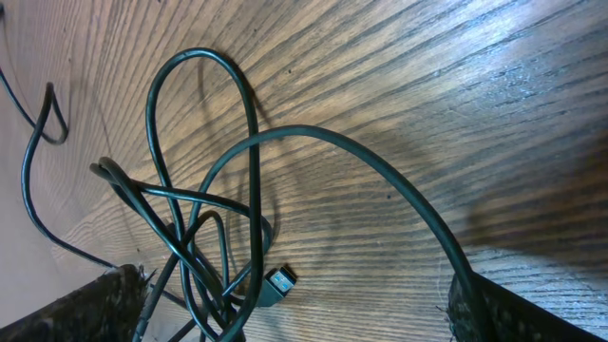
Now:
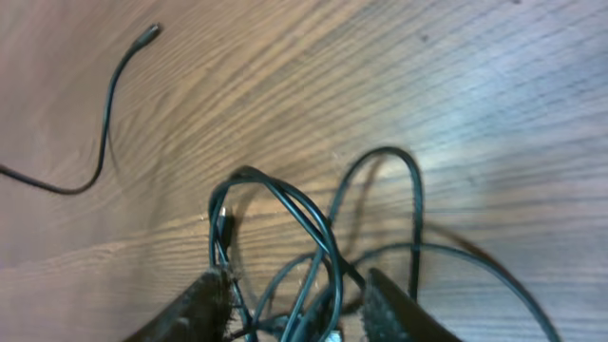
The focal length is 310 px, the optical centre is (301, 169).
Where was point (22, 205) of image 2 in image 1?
[41, 193]
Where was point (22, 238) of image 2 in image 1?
[52, 218]
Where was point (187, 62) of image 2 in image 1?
[58, 55]
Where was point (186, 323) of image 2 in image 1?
on the gripper
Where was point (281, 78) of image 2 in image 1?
[105, 60]
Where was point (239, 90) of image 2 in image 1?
[91, 76]
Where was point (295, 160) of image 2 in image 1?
[138, 132]
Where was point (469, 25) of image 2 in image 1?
out of view
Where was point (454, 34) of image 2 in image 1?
out of view
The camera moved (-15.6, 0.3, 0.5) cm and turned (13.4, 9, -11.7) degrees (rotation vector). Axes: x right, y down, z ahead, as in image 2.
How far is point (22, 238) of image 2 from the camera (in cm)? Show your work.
Match in image 1: (52, 218)
Lens distortion: small
Corrected for the turn = (52, 218) rotated by (-13.4, -9, 11.7) degrees = (-72, 240)
Shift in x = -72 - 22 = -94 px
Pixels from centre = -72 - 301 = -373 px
Depth = (focal length · move right - pixels from centre · move ahead) / shift = (310 · (-15.6) - (-373) · 0.5) / (-94) = (-4836 - (-186.5)) / (-94) = -4649.5 / (-94) = 49.5 cm
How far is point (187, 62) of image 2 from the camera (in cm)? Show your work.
Match in image 1: (58, 55)
Lens distortion: small
Corrected for the turn = (58, 55) rotated by (-13.4, -9, 11.7) degrees = (17, 68)
Shift in x = 17 - 187 = -170 px
Pixels from centre = 17 - 301 = -284 px
Depth = (focal length · move right - pixels from centre · move ahead) / shift = (310 · (-15.6) - (-284) · 0.5) / (-170) = (-4836 - (-142)) / (-170) = -4694 / (-170) = 27.6 cm
